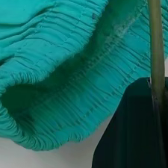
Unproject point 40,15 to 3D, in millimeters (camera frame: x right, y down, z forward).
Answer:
(-16, -25, 109)

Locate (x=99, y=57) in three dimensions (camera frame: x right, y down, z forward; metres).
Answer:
(0.007, -0.011, 0.121)

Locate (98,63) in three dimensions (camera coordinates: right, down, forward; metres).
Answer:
(0.006, -0.008, 0.121)

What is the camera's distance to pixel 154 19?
82 millimetres

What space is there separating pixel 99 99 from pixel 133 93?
44 millimetres

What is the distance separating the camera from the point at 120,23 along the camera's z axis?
121 millimetres

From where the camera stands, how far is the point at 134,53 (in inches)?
4.68

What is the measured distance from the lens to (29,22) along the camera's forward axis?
11.0 cm

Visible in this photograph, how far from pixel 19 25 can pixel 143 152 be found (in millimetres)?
72

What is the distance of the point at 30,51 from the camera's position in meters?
0.104

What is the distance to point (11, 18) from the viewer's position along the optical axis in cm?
11.3

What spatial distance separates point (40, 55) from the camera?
0.102 m

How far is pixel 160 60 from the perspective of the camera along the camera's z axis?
3.24 inches

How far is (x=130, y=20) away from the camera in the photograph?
0.120 meters
